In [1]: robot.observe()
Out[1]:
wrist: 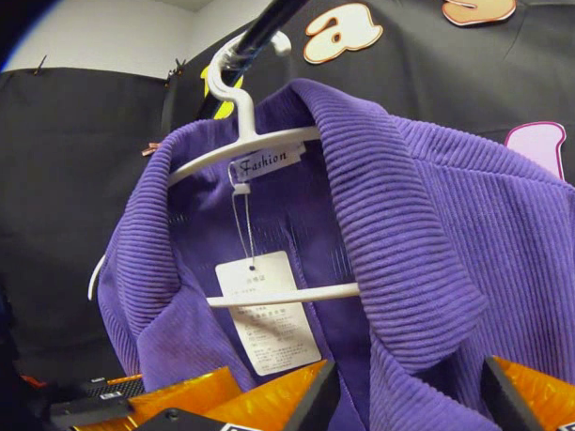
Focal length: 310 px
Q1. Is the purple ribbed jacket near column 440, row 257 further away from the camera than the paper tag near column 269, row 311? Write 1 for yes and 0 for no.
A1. 0

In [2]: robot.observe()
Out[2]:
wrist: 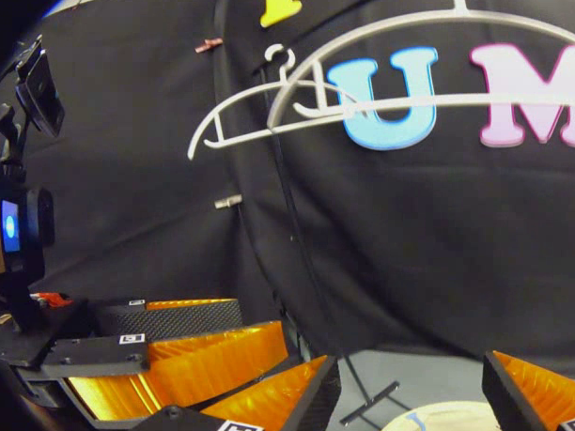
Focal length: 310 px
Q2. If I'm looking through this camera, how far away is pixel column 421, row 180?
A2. 70.5 cm

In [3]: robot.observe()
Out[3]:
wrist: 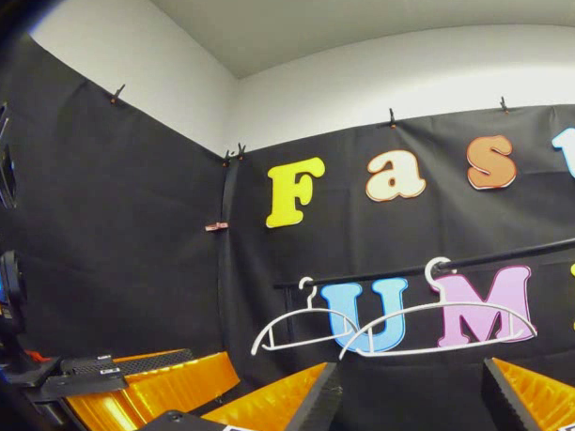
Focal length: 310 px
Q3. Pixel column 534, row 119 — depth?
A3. 87.6 cm

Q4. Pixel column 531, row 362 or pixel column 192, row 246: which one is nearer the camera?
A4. pixel column 531, row 362

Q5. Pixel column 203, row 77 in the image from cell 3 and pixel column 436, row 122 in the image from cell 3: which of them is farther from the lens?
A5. pixel column 203, row 77 in the image from cell 3

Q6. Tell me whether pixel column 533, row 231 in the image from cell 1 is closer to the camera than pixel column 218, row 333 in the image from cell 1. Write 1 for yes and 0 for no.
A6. 1

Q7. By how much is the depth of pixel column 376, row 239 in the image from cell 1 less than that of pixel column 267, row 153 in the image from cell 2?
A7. 94.2 cm

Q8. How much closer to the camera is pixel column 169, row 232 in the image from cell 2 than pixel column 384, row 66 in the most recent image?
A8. 80.4 cm

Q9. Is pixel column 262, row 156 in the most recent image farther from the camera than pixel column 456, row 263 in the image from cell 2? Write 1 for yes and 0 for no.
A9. 1

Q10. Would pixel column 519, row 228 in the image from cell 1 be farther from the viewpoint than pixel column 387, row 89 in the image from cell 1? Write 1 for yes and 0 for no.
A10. 0

